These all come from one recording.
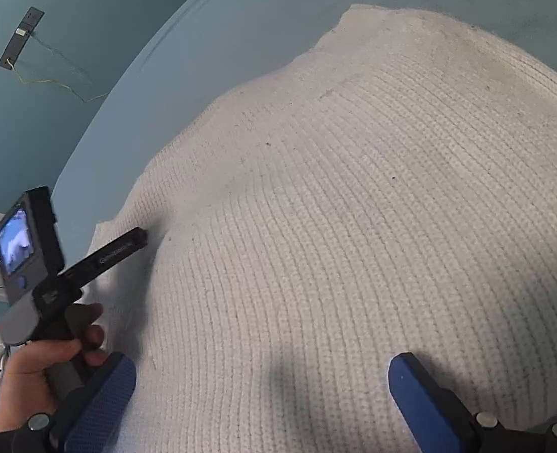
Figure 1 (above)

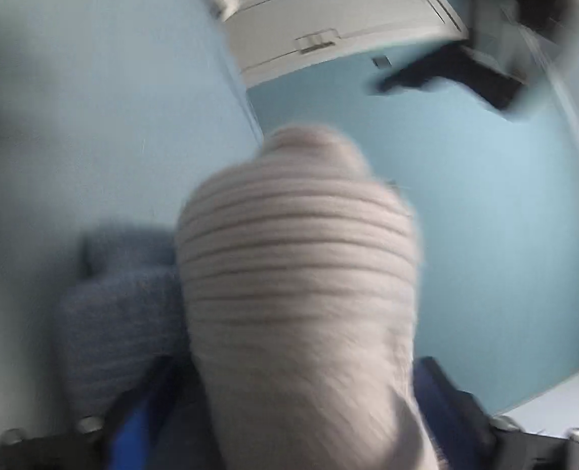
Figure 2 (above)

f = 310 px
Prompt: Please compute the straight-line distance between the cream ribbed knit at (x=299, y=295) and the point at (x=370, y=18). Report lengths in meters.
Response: ~2.47 m

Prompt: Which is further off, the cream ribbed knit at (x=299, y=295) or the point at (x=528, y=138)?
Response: The point at (x=528, y=138)

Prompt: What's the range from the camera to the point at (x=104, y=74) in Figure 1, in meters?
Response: ~1.31 m

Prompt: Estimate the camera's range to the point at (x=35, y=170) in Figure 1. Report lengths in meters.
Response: ~1.46 m

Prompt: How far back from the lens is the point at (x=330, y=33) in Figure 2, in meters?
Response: ~1.86 m

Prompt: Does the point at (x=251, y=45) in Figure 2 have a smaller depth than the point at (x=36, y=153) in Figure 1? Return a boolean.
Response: False

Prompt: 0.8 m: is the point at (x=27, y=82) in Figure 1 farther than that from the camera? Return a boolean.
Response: True

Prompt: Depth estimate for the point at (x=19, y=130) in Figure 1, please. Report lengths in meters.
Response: ~1.24 m

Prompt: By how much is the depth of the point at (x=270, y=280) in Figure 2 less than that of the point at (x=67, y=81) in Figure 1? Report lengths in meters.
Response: 1.15 m

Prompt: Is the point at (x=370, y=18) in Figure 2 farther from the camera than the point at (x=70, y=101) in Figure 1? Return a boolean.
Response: True

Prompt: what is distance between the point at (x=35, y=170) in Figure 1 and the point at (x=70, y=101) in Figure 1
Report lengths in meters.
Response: ~0.51 m

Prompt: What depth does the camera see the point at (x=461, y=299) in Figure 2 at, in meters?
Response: ~1.51 m

